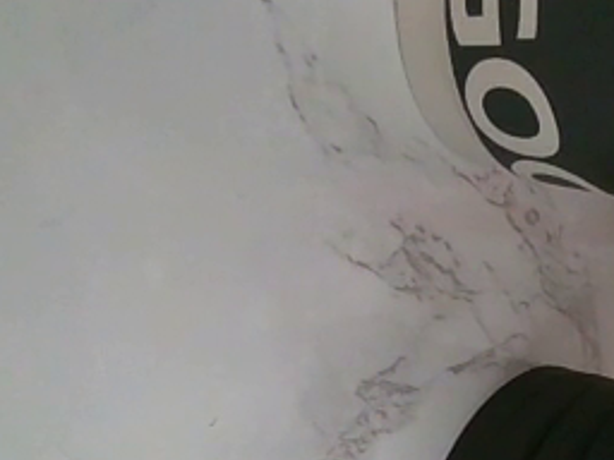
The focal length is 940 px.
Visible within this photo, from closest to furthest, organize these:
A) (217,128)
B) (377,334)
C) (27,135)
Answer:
(27,135)
(217,128)
(377,334)

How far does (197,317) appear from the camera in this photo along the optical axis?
0.146 m

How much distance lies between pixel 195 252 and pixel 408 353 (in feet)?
0.181

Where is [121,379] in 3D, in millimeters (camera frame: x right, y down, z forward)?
(-26, 22, 137)

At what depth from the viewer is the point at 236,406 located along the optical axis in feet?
0.499

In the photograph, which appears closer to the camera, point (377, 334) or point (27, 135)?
point (27, 135)

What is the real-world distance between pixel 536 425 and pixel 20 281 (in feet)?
0.363

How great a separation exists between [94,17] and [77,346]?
4.3cm

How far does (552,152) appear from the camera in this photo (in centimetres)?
16.1

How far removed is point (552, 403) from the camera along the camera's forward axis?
194mm

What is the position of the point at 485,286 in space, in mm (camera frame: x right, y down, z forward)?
(38, 12, 197)

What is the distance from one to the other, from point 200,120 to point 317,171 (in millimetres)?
25

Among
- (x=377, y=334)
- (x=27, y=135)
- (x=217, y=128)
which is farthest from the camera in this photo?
(x=377, y=334)

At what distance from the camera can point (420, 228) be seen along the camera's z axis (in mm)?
180

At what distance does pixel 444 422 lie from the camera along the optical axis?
191mm

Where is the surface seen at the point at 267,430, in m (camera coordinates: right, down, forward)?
(-0.006, 0.034, 0.157)

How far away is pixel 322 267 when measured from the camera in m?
0.163

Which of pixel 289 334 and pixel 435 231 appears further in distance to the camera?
pixel 435 231

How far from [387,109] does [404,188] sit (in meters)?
0.015

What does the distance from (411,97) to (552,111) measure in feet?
0.103

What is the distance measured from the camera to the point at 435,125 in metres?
0.179

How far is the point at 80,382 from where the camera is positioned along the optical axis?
133mm
